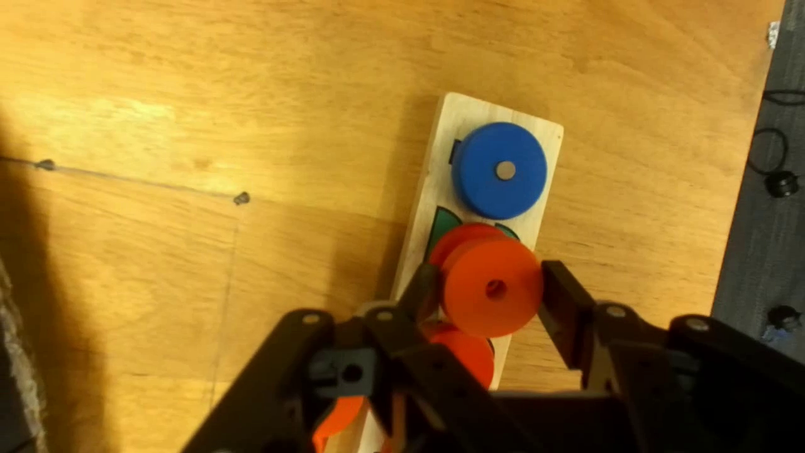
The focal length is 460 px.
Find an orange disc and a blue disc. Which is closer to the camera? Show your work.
Orange disc: at (493, 271), depth ≈ 15.6 cm
Blue disc: at (499, 197), depth ≈ 17.7 cm
Comparison: 15.6 < 17.7
Answer: orange disc
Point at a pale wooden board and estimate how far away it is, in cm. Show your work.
Pixel: (465, 112)
Endpoints: (417, 194), (539, 225)
Span in the image = √((539 − 417)² + (225 − 194)²) = 126 px
Actual span ≈ 5.3 cm
Depth = focal length × actual span ÷ span in the image = 460 × 5.3 ÷ 126 = 19.3 cm
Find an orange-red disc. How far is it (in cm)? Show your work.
Pixel: (470, 348)
Endpoints: (438, 323), (493, 369)
Span in the image = √((493 − 438)² + (369 − 323)²) = 72 px
Actual span ≈ 3.0 cm
Depth = focal length × actual span ÷ span in the image = 460 × 3.0 ÷ 72 = 19.2 cm
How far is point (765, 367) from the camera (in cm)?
10.3
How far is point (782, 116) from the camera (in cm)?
125.9
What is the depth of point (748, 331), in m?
1.33
